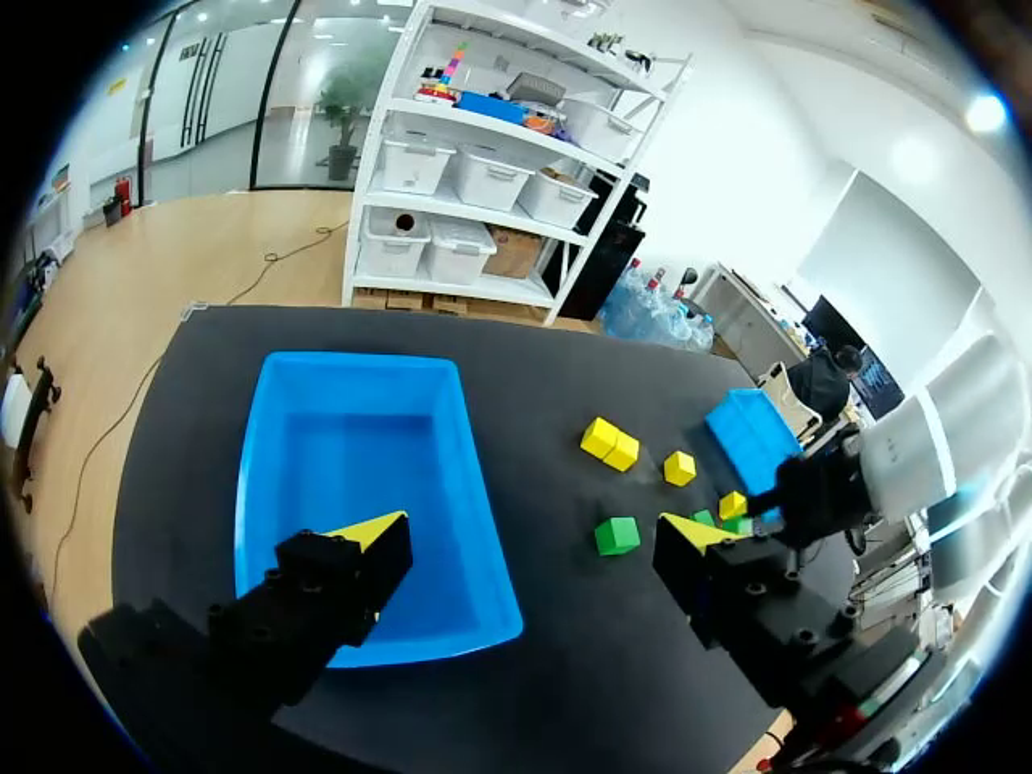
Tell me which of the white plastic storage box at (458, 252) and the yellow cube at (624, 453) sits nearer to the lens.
Closer: the yellow cube

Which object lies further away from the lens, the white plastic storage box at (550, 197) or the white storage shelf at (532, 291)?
The farther one is the white storage shelf.

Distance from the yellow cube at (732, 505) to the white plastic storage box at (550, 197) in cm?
That's roughly 139.6 cm.

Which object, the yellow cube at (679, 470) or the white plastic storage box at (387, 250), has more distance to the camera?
The white plastic storage box.

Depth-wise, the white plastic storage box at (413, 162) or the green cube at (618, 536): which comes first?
The green cube is nearer the lens.

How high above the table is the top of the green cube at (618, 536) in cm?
Its top is 2.9 cm up.

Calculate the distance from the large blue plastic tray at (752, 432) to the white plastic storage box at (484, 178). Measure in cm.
Approximately 130.0 cm.

